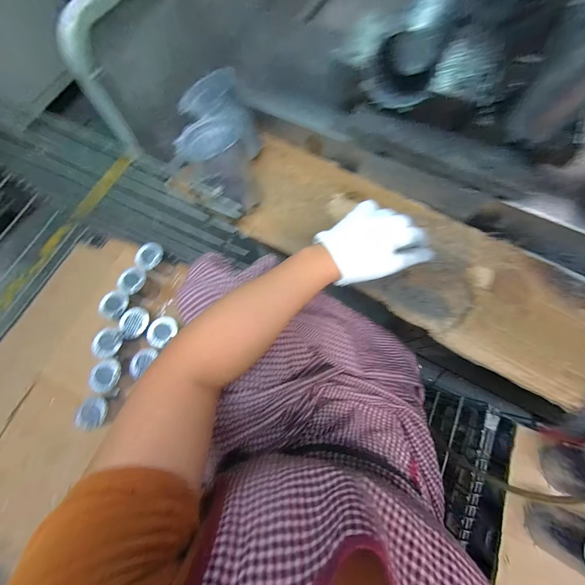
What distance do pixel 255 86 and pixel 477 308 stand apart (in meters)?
0.534

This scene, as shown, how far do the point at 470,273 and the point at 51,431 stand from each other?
5.287ft

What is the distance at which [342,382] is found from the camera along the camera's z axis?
0.473 metres

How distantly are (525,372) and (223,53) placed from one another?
741mm

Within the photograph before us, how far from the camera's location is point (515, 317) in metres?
0.404

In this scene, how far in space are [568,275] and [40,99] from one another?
2195 millimetres

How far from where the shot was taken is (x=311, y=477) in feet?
0.801

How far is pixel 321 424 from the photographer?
16.73 inches

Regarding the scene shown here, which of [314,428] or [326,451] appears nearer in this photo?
[326,451]

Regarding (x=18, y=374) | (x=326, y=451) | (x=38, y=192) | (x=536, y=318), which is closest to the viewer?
(x=326, y=451)

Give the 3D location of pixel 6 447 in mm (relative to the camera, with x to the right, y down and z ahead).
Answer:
(-1114, 604, 1028)

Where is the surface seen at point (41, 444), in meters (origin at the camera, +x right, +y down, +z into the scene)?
(-1.047, 0.635, 1.100)

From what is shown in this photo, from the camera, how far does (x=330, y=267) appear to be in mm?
318

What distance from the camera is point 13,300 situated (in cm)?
114.5

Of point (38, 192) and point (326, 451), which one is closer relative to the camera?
point (326, 451)

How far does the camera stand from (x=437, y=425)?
0.866 meters

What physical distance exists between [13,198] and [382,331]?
5.554ft

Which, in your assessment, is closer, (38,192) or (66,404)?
(38,192)

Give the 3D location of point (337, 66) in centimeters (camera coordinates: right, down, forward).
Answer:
(6.8, -34.1, 39.7)

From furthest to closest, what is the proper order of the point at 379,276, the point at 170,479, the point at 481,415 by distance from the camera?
1. the point at 481,415
2. the point at 379,276
3. the point at 170,479

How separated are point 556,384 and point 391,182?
394 mm

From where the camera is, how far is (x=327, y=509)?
0.692 ft

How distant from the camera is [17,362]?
1.173 metres
